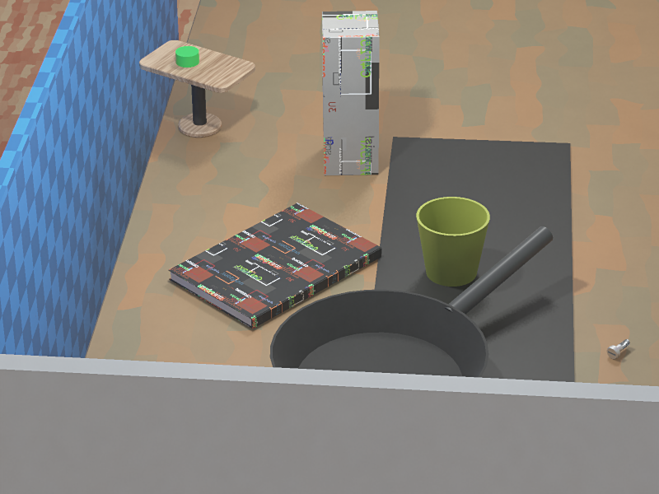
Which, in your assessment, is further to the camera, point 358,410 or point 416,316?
point 416,316

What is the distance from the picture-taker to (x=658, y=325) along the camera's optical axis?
2472mm

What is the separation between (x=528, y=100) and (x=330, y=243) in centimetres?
46.7

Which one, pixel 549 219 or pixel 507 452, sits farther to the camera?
pixel 549 219

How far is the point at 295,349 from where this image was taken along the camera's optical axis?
2.402m

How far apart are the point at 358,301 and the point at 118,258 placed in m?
0.329

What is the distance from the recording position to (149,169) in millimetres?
2777

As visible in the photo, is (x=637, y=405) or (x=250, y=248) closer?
(x=637, y=405)

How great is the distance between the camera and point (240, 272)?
254.1 centimetres

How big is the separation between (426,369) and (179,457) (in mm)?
721

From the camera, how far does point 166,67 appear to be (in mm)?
2807

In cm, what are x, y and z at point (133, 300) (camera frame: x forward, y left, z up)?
(252.3, 23.0, -6.3)

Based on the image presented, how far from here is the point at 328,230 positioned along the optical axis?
261.9 centimetres

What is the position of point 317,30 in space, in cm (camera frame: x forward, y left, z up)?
(310.2, 1.7, 31.2)

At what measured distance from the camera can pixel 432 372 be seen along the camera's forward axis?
7.833 ft

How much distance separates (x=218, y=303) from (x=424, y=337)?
248 millimetres

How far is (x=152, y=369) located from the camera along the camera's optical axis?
1.676m

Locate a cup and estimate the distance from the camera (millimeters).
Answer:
[452, 239], 2488 millimeters

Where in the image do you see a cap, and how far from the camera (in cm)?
[187,56], 279.7 cm
